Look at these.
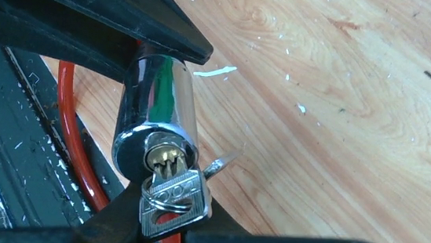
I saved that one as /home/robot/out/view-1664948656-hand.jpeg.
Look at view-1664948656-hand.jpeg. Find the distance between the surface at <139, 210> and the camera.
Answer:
About 0.088 m.
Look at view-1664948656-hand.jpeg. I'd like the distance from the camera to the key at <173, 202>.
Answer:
About 0.085 m.
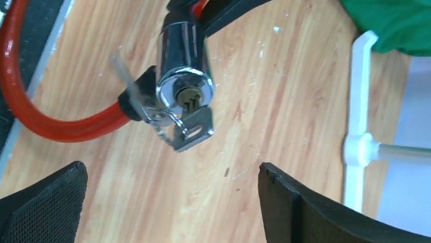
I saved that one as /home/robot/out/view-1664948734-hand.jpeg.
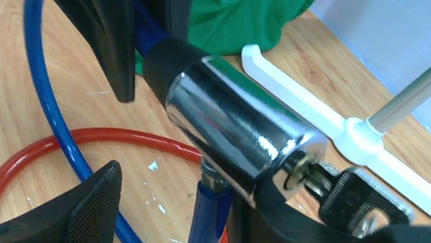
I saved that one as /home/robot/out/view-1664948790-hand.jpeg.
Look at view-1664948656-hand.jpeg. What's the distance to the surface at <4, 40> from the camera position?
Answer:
About 0.103 m.
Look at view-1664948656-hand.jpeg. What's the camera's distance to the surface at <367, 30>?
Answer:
About 0.252 m.
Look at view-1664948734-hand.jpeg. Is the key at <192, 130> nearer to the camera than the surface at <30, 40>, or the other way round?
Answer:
The key at <192, 130>.
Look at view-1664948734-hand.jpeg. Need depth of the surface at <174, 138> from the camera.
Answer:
About 0.133 m.
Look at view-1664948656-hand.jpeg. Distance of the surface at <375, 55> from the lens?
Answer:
About 0.245 m.
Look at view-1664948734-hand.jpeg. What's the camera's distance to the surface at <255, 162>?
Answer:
About 0.398 m.
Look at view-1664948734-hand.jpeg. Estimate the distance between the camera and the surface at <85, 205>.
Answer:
About 0.246 m.
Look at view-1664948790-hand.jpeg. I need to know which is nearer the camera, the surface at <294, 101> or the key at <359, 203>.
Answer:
The key at <359, 203>.
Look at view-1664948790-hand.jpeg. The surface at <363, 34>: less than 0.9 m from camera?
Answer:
Yes.
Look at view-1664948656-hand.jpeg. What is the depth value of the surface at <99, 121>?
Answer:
About 0.273 m.
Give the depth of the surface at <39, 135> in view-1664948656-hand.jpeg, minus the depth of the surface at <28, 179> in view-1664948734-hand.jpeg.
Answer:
0.066 m.
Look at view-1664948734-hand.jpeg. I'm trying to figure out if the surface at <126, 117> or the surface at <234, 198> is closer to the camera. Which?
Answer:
The surface at <126, 117>.
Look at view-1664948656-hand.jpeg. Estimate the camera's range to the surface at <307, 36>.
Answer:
About 0.260 m.
